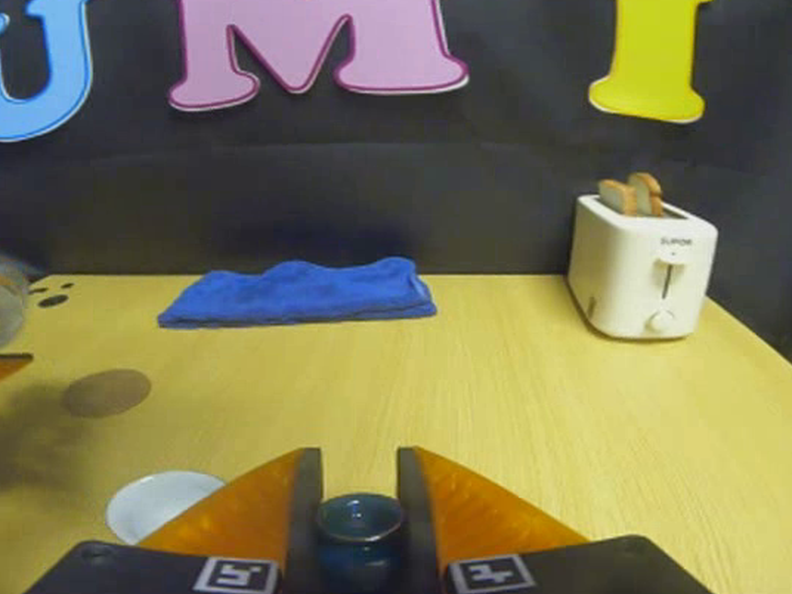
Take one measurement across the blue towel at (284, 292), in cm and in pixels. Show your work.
Real size ≈ 34.2 cm
Endpoints: (178, 298), (426, 286)
Size in the image = √((426 - 178)² + (298 - 286)²) = 248 px
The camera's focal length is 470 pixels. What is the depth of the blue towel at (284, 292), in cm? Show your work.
Distance from the camera = focal length × real size / size in the image = 470 × 34.2 / 248 = 64.8 cm
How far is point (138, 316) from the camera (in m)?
0.622
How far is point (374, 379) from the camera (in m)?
0.464
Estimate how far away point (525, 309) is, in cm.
58.3
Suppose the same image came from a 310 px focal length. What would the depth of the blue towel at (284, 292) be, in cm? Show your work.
Distance from the camera = focal length × real size / size in the image = 310 × 34.2 / 248 = 42.8 cm
